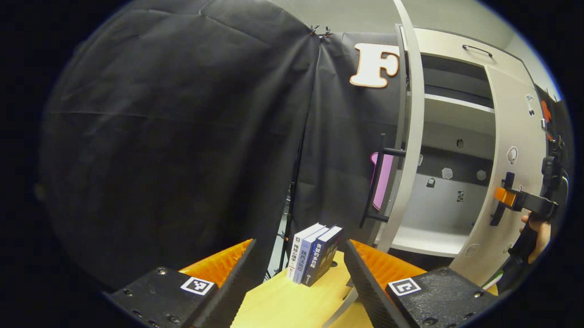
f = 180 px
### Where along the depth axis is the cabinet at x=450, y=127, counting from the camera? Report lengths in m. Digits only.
0.456

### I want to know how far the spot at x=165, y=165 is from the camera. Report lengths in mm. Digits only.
356

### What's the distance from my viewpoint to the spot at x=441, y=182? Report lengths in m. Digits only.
0.487

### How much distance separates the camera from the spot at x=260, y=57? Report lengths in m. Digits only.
0.493

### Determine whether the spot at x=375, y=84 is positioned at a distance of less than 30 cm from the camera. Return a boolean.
false

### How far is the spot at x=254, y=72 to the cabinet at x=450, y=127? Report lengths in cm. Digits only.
72.1

